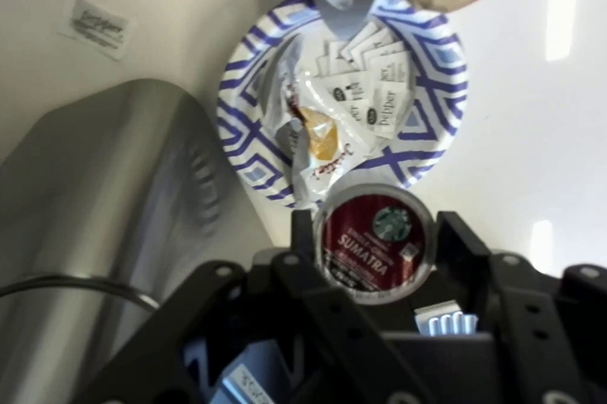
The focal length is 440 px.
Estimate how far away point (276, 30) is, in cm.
22.9
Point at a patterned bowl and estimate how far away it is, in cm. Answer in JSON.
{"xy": [445, 99], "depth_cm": 26.5}
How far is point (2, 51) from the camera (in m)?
0.255
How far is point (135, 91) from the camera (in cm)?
26.1
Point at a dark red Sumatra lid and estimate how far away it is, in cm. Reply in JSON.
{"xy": [375, 242], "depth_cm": 15.7}
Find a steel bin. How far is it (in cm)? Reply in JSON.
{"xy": [68, 212], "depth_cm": 17.9}
